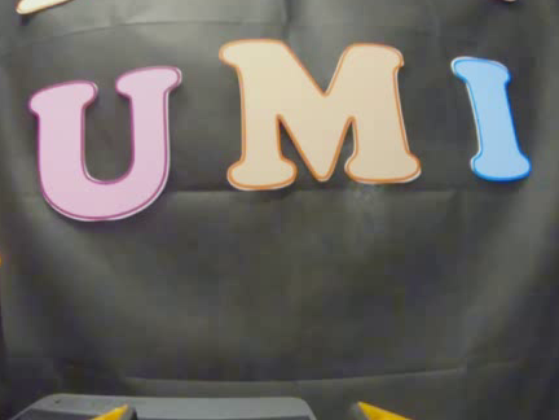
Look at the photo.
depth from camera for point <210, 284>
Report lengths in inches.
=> 27.8in
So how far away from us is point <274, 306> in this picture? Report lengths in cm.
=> 71.3cm
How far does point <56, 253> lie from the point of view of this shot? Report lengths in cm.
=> 68.4cm
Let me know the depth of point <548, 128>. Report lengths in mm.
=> 827mm
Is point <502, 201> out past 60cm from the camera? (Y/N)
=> Y
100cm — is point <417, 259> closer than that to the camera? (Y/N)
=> Y
